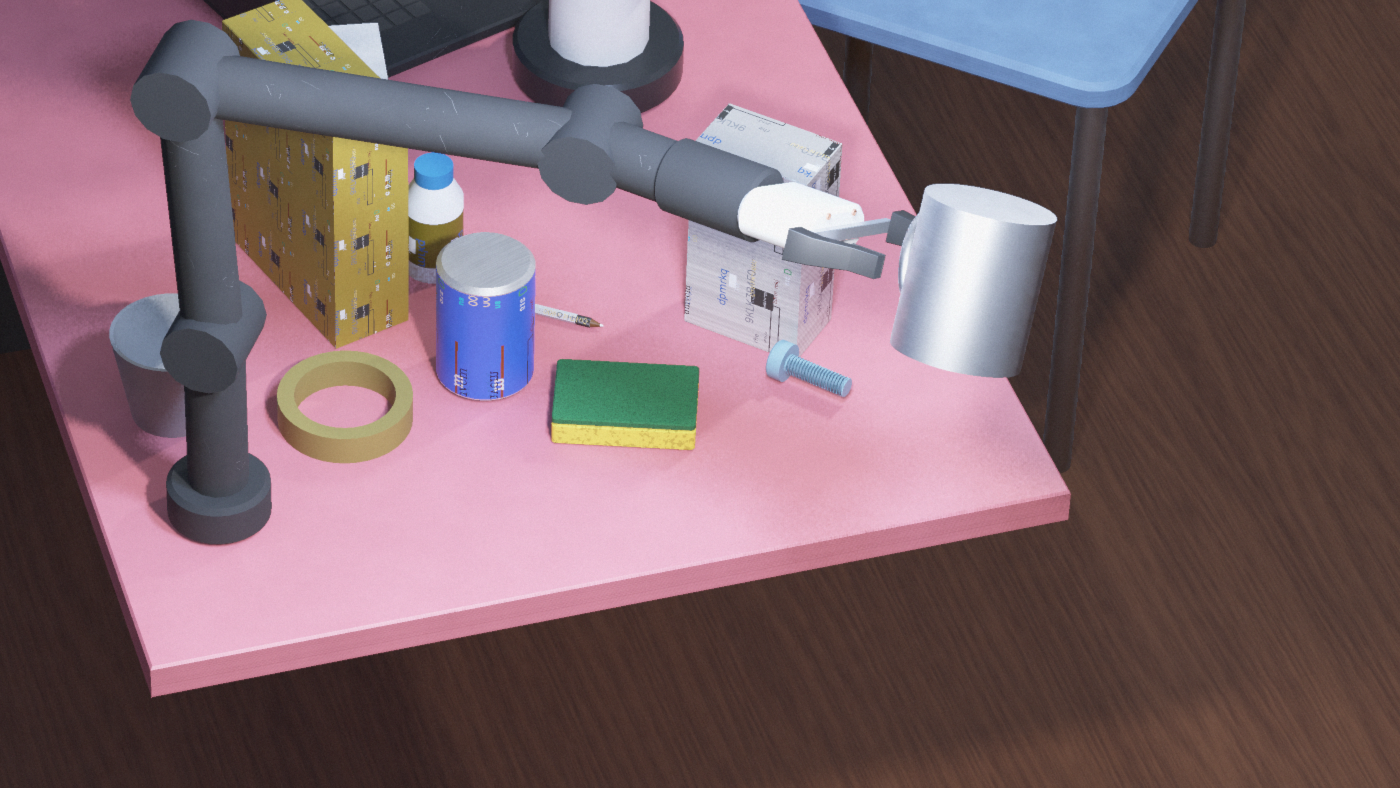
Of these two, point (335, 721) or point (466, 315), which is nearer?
point (466, 315)

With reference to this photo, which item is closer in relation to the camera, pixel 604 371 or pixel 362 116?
pixel 362 116

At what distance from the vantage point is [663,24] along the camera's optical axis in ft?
14.099

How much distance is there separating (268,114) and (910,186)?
5.789 ft

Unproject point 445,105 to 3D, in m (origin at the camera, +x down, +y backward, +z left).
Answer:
(-0.198, -3.644, 0.175)

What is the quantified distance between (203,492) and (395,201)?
284 millimetres

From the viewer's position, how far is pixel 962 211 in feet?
11.420

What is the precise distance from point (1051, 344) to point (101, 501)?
1.475 metres

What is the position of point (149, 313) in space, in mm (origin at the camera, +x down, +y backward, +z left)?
(-60, -3954, 410)

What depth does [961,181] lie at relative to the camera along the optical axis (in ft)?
17.468

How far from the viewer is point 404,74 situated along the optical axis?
4.293 meters

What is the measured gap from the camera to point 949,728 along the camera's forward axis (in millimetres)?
4727

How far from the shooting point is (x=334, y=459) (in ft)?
12.890

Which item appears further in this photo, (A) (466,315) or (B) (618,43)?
(B) (618,43)

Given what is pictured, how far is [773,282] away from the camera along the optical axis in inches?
157.38

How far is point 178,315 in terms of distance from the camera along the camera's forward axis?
376.2cm

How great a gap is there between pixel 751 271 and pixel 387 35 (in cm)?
47.1
